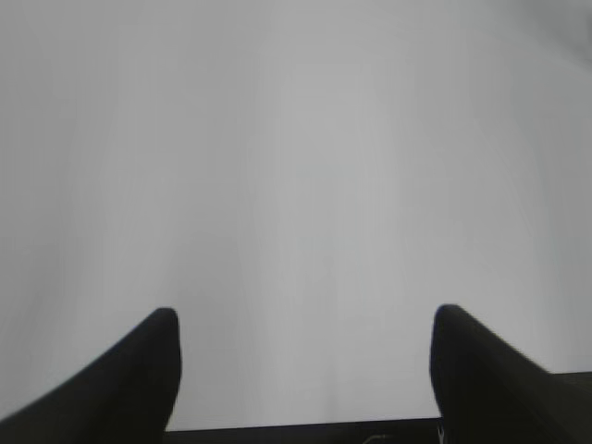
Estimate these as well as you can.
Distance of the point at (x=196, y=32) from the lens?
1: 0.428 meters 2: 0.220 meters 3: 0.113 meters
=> 1
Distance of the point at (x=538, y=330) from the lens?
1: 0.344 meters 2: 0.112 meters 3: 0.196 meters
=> 1
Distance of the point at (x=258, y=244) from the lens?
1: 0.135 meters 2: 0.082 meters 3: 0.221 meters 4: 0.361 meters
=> 4
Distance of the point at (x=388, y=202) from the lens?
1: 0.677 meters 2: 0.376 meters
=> 2
